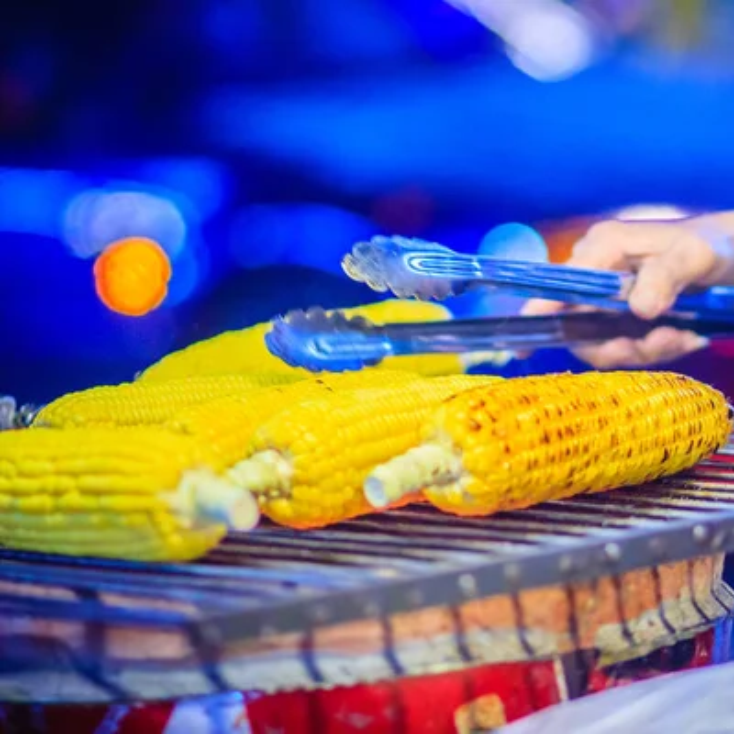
Query: How long is the yellow corn cob at (x=259, y=356)?
1: 28.5 inches
2: 14.6 inches
3: 55.6 inches
4: 7.5 inches
Result: 4
